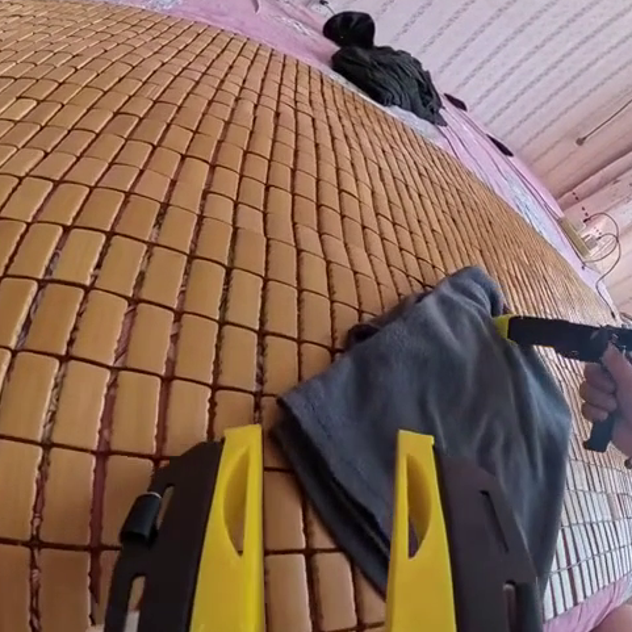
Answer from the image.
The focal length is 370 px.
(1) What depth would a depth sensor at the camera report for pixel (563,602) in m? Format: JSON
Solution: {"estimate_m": 0.192}
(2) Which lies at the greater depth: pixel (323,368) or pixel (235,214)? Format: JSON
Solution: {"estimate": "pixel (235,214)"}
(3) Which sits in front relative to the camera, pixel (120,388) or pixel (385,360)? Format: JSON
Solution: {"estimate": "pixel (120,388)"}
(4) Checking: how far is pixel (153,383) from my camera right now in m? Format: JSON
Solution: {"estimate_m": 0.147}
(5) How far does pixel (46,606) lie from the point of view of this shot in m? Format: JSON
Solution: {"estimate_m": 0.076}
